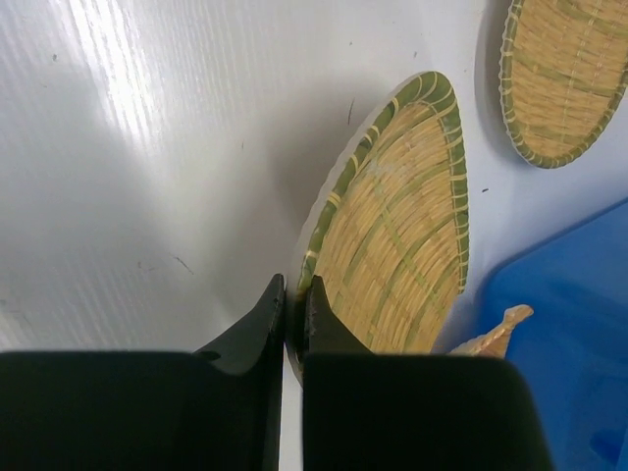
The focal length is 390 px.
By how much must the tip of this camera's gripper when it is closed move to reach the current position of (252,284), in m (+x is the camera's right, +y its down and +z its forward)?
(-0.030, 0.010, 0.076)

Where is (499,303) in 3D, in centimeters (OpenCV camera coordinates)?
(15.0, 5.2, 30.9)

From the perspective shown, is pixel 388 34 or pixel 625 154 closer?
pixel 388 34

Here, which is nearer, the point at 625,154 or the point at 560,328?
the point at 560,328

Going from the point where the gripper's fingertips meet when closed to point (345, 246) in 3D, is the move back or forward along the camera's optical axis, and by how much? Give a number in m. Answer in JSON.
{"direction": "forward", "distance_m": 0.045}

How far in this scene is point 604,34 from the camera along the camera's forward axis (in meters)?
0.32

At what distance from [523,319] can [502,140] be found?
13.9cm

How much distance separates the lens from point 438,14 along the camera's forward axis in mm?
235

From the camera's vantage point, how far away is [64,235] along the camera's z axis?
169 millimetres

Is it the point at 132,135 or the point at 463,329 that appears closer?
the point at 132,135

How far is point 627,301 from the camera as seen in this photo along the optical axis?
244 mm

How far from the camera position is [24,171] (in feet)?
0.51

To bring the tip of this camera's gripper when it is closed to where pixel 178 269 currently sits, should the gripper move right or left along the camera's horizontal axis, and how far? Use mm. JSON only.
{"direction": "left", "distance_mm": 65}

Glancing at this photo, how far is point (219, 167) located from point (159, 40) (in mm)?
61

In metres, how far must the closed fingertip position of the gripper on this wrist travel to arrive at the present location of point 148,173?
0.09

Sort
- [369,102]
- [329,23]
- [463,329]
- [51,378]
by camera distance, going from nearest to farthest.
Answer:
[51,378], [329,23], [369,102], [463,329]

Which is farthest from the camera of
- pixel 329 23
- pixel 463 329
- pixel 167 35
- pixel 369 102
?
pixel 463 329

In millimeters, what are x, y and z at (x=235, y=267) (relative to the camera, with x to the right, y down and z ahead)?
(-44, 16, 217)

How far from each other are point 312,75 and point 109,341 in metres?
0.17

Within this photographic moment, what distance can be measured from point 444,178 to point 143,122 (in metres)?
0.17

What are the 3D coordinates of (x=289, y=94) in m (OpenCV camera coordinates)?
(-0.013, -0.076, 0.203)

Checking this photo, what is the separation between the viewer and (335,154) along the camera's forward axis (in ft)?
0.75

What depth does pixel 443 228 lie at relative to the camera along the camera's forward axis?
256 mm

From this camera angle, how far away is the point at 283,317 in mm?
99

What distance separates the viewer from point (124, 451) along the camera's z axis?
0.096 feet

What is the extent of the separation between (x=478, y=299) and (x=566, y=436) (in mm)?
119

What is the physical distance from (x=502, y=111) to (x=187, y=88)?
207mm
